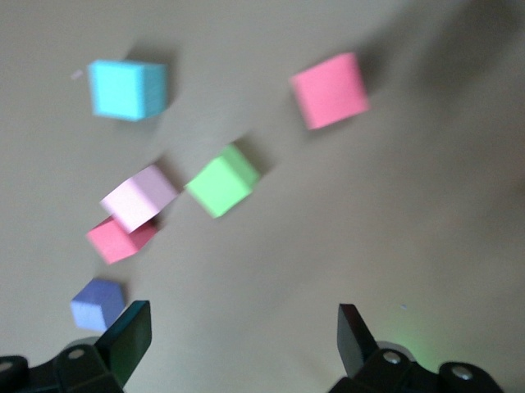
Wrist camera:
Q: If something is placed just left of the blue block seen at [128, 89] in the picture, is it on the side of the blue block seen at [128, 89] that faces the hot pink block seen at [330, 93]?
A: No.
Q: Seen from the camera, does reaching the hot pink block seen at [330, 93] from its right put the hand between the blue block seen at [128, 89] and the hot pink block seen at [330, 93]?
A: No.
